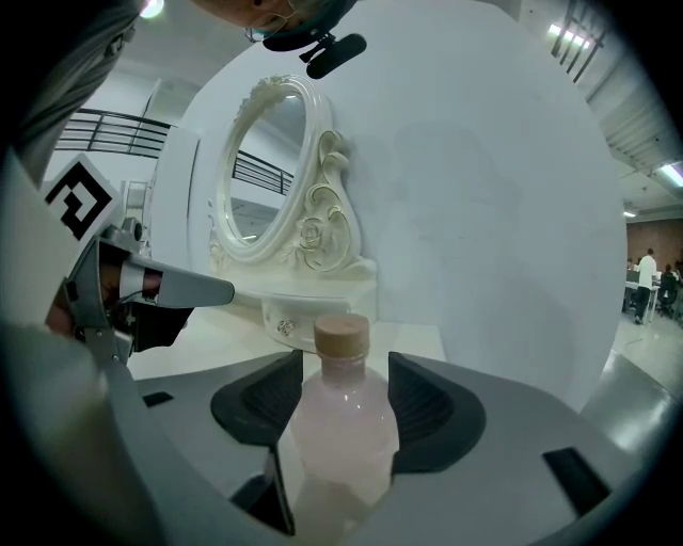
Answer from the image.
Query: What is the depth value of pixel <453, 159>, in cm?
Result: 23.2
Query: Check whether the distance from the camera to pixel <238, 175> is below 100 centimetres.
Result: yes
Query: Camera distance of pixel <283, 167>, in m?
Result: 0.418
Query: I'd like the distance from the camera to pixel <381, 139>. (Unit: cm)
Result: 28.1
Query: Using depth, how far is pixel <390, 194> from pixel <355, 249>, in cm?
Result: 12.9
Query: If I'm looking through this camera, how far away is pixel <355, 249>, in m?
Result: 0.298
